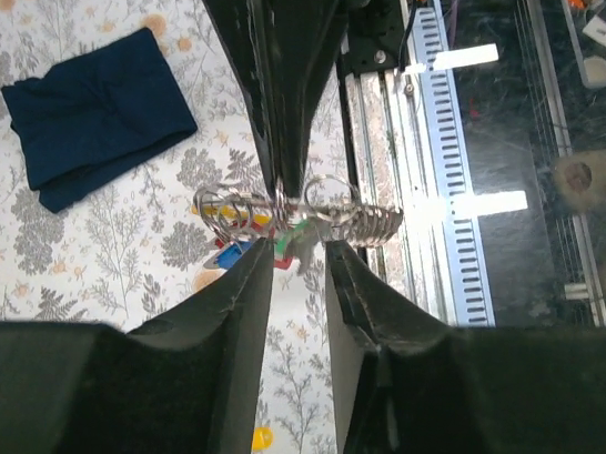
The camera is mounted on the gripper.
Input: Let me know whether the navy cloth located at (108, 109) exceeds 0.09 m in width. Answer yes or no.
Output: yes
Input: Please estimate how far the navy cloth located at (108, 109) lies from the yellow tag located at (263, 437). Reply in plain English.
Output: They're about 0.436 m apart.
